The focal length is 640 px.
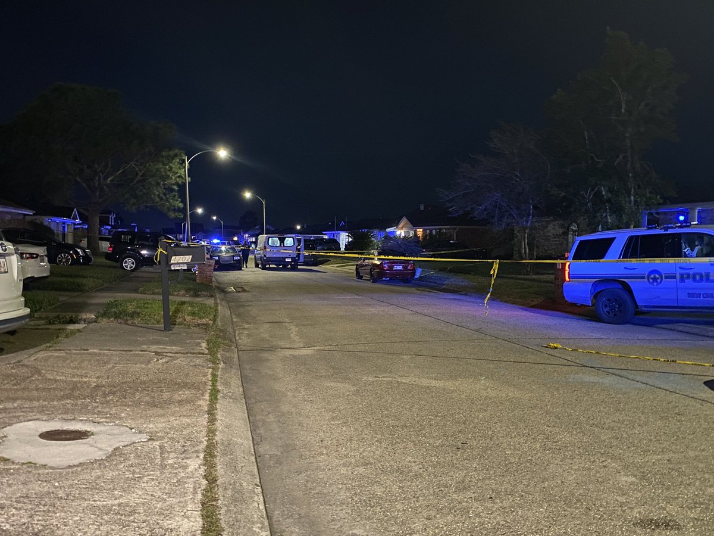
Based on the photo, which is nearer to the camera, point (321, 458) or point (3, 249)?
point (321, 458)

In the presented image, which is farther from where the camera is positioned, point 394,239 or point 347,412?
point 394,239

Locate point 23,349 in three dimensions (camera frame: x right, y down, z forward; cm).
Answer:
(-440, 108, 846)

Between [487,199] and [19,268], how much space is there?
26890 millimetres

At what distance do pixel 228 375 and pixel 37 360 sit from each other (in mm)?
2283

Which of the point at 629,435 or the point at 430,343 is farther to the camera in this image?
the point at 430,343

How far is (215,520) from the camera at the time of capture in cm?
377

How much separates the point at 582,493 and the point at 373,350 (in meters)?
5.76

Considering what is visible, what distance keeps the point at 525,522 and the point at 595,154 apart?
27146 millimetres

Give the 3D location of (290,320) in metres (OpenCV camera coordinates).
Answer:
(-1.44, 1.14, 13.81)

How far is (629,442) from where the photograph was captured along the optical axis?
17.9 feet

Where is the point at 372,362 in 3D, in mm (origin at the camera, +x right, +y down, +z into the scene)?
(215, 1338, 9094)

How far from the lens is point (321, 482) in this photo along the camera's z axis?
475 centimetres

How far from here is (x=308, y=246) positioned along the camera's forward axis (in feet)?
185

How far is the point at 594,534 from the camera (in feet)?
12.6

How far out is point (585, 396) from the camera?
23.2 feet

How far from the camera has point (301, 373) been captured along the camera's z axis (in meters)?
8.44

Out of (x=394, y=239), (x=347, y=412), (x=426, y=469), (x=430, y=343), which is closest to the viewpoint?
(x=426, y=469)

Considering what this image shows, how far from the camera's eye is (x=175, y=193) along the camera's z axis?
49000 millimetres

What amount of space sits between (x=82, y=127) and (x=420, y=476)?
149ft

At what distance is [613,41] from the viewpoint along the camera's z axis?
2783 cm

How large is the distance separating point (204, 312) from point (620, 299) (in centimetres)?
847

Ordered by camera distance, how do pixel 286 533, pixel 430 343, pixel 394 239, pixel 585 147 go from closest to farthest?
pixel 286 533 < pixel 430 343 < pixel 585 147 < pixel 394 239
